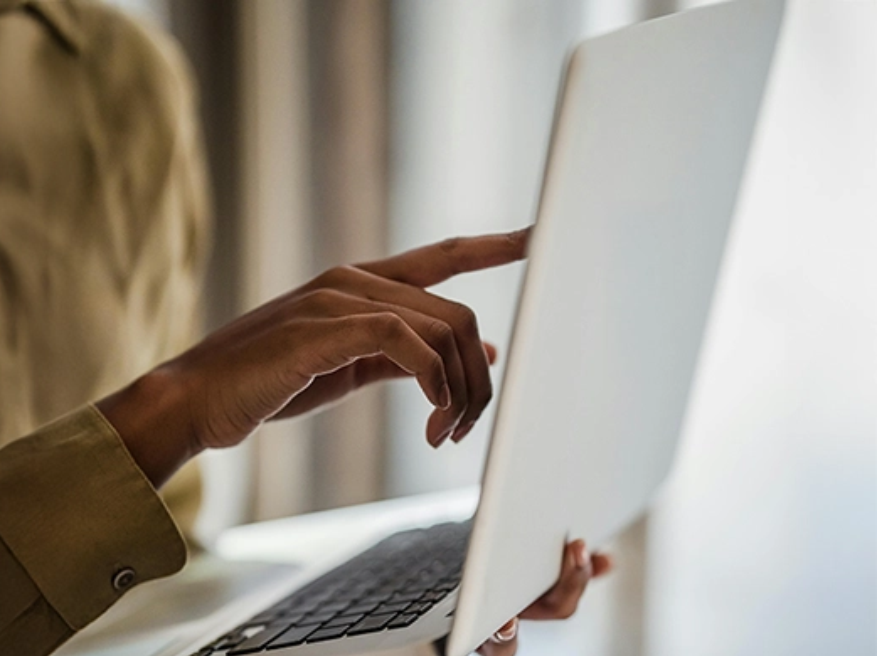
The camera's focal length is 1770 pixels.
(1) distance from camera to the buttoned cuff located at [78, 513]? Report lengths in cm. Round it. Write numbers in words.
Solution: Seventy-eight centimetres
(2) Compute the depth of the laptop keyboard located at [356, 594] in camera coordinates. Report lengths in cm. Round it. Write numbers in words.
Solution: Eighty-two centimetres
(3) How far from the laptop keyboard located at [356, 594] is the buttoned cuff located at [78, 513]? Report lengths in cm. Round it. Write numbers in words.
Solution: Thirteen centimetres
